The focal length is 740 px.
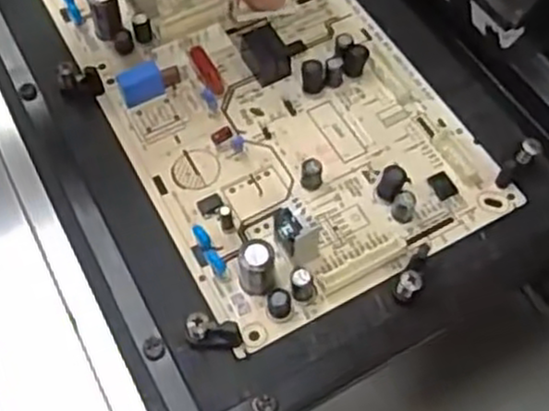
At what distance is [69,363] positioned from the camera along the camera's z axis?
632 mm

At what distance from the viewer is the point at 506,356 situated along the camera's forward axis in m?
0.378

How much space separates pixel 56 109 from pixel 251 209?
0.333ft

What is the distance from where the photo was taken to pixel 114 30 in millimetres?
331

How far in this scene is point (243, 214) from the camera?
29.5cm

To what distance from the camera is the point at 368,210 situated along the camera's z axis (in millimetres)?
296

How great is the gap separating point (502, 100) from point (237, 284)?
143 mm

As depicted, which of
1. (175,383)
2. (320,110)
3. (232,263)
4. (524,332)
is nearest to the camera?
(175,383)

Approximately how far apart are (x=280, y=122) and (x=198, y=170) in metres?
0.042

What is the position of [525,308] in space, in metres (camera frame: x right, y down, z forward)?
(0.129, 0.053, 0.383)

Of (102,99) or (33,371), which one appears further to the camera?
(33,371)

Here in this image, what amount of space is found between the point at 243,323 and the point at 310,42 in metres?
0.140

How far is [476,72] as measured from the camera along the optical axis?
0.330 metres

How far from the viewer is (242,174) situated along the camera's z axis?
0.305m

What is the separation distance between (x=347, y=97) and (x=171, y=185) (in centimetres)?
8.7

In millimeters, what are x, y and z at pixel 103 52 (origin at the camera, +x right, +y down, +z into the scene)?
(-80, -72, 341)

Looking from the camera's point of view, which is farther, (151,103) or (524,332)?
(524,332)

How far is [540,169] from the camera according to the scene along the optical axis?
30.2 centimetres

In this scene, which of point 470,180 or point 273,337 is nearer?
point 273,337

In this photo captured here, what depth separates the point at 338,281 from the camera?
0.278m

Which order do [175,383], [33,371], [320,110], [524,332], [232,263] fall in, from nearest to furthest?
[175,383] → [232,263] → [320,110] → [524,332] → [33,371]

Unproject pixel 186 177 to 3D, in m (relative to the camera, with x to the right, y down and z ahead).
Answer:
(-0.036, -0.012, 0.305)

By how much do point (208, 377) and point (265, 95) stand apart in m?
0.126
